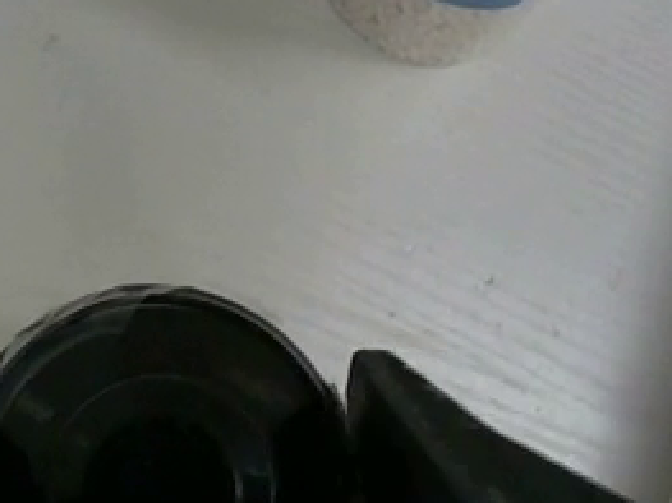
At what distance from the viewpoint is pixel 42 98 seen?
0.819 ft

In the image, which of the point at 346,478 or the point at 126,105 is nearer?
the point at 346,478

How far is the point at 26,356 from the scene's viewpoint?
12.6cm

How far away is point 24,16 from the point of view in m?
0.253

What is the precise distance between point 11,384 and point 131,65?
0.148 metres

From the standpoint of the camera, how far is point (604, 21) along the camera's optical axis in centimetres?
28.7

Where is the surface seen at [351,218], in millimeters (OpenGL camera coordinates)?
(3, 8, -261)

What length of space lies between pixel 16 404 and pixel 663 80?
21.9 cm

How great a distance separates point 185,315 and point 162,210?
0.125m

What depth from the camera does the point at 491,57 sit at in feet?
0.912

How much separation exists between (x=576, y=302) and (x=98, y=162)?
0.423 feet

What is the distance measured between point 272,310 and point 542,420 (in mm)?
74

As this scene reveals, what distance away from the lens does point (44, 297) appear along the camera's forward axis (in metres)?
0.240

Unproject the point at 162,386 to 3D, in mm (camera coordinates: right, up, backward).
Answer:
(-22, -17, -125)

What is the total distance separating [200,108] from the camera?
0.846ft

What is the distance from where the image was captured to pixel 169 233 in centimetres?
25.0

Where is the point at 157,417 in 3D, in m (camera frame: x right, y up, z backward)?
(-0.023, -0.021, -0.124)

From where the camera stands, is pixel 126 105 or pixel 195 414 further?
pixel 126 105

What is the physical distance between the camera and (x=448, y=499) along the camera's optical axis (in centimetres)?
9.6

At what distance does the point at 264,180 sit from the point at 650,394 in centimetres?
11.3
